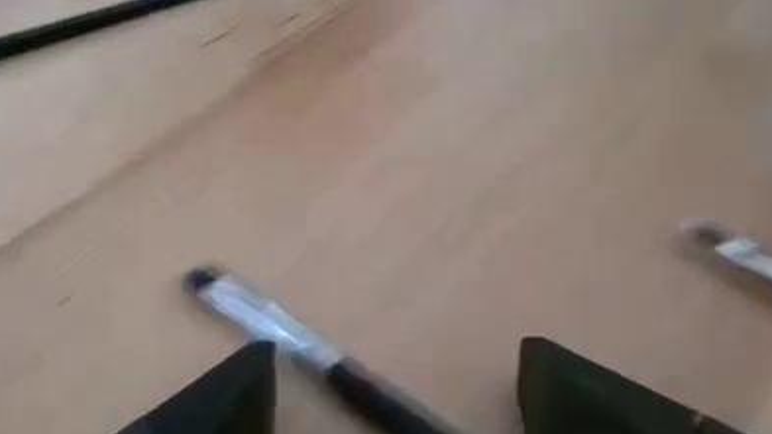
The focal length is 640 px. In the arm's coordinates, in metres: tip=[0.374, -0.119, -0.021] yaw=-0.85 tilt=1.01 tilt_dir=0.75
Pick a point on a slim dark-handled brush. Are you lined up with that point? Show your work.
Slim dark-handled brush: at (358, 385)
Where the gripper would land if lowered vertically: (401, 375)
Gap right in the image ≈ -0.008 m
Gap up in the image ≈ -0.001 m
Image right, in the arm's axes = (cos(yaw), sin(yaw)) = (cos(-0.85), sin(-0.85)) = (0.660, -0.751)
Image up, in the arm's axes = (-sin(yaw), cos(yaw)) = (0.751, 0.660)
Move = gap right × image right + gap up × image up = -0.008 × (0.660, -0.751) + (-0.001) × (0.751, 0.660) = (-0.006, 0.005) m
New position = tip + move = (0.374, -0.119) + (-0.006, 0.005) = (0.368, -0.114) m
Distance to move = √((-0.006)² + 0.005²) = 0.008 m
Lined up (within 0.02 m)? 0.008 < 0.02, so yes
